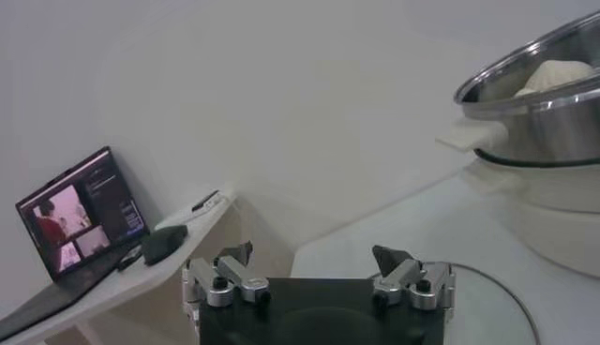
Input: the camera and the laptop at (82, 215) less than 1000 mm apart?
Output: Yes.
Input: the camera and point (210, 176) less than 2000 mm apart?
Output: Yes.
Input: the camera and point (38, 324) less than 300 mm apart?
Output: No.
Input: the camera and point (523, 62) less than 990 mm apart?
Output: Yes.
Input: the camera and point (577, 90) less than 480 mm apart?
Output: Yes.
Input: the camera and point (435, 42) less than 340 mm apart?
Output: No.
Input: What's the camera's distance to point (138, 209), in millimetres? Number only.
Output: 779
